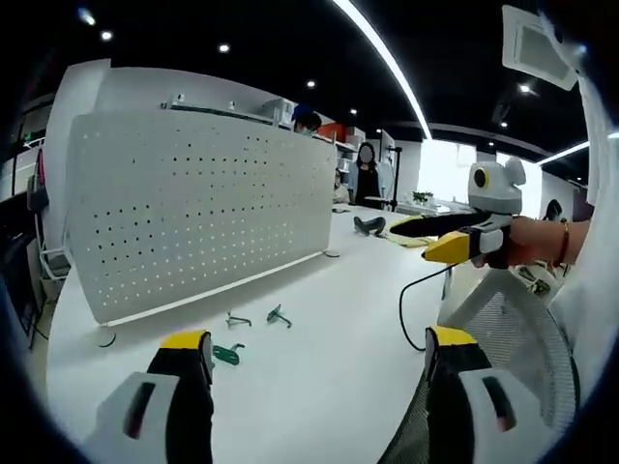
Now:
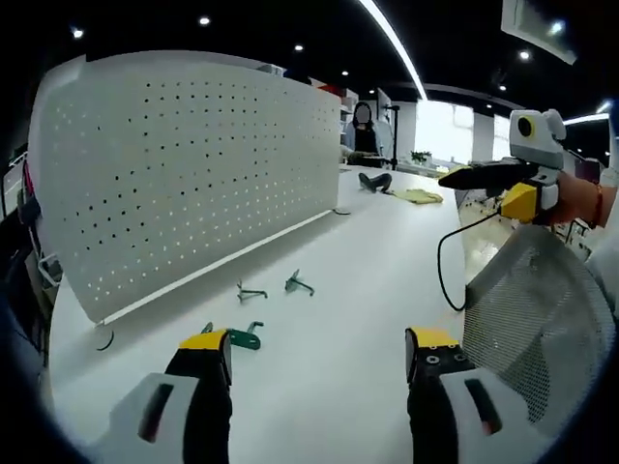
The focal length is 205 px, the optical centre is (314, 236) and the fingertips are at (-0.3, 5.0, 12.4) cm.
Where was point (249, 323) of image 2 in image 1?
[232, 344]
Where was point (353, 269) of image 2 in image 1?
[330, 308]
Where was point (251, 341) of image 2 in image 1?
[232, 357]
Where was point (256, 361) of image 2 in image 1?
[236, 375]
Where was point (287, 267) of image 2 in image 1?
[272, 302]
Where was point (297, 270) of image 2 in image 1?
[279, 305]
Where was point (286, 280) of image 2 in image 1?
[269, 313]
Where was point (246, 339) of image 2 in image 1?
[227, 355]
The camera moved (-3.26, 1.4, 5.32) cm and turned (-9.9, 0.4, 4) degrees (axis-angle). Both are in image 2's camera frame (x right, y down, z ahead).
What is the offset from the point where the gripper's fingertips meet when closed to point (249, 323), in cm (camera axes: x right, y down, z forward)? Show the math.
Match in image 1: (232, 344)
Lens distortion: too large to triangulate
Depth by eye ≈ 24.4 cm
Right of the camera ≈ -8.6 cm
Down from the camera ≈ 11.5 cm
From the fingertips = (right, down, depth) − fingertips = (-8.6, 11.5, 24.4) − (-0.3, 5.0, 12.4) = (-8.3, 6.5, 12.0) cm
If I closed now, would that point be between the fingertips? no
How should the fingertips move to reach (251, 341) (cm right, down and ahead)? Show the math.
Match in image 1: (232, 357)
Lens distortion: too large to triangulate
Depth by eye ≈ 20.2 cm
Right of the camera ≈ -7.1 cm
Down from the camera ≈ 11.8 cm
From the fingertips = (right, down, depth) − fingertips = (-7.1, 11.8, 20.2) − (-0.3, 5.0, 12.4) = (-6.8, 6.8, 7.8) cm
If I closed now, would that point be between the fingertips? no
